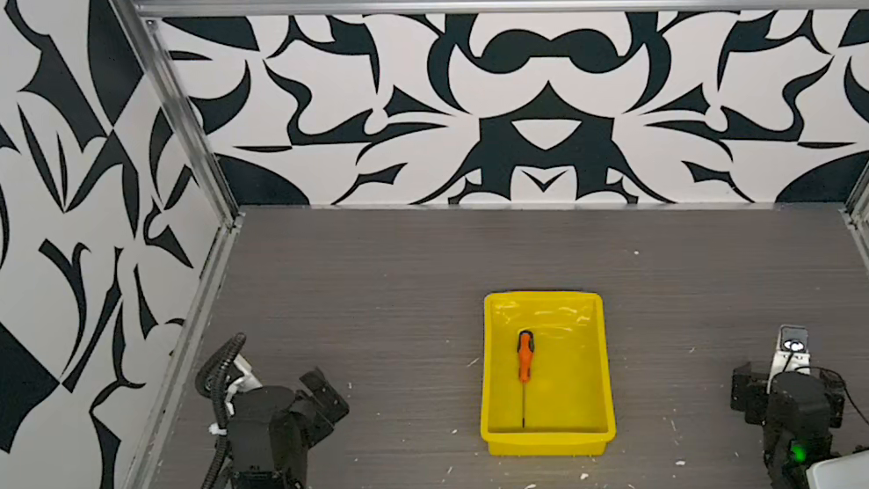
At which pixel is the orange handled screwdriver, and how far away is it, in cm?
(525, 345), 101.9 cm
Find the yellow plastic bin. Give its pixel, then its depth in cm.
(546, 384), 99.6 cm
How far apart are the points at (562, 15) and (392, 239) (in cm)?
51.4
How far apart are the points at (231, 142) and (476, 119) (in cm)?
43.1
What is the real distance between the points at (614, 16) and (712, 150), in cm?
32.4
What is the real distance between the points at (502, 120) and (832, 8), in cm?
53.4
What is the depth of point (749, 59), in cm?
106.0
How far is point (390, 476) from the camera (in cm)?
91.7
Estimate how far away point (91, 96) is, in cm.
89.9
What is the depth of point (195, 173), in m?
1.18
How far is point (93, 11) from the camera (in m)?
0.90
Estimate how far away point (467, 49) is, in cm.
104.3
